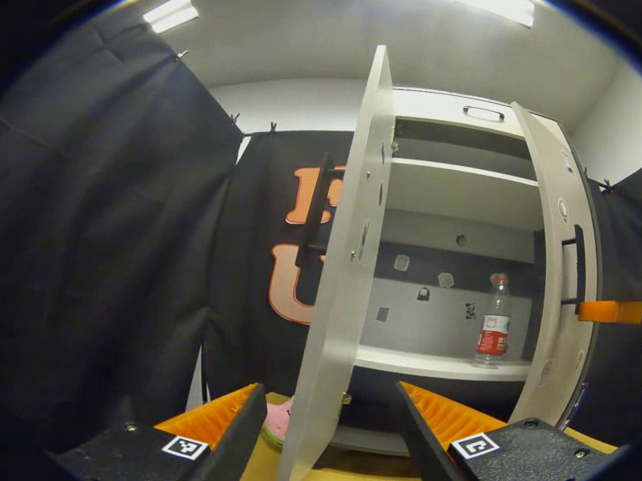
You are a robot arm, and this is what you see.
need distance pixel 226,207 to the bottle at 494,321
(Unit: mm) 1050
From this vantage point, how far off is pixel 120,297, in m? 0.551
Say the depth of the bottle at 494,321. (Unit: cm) 41.0
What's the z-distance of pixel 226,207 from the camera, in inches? 41.4
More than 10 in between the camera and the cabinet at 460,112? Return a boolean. True
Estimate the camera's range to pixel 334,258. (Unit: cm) 21.2
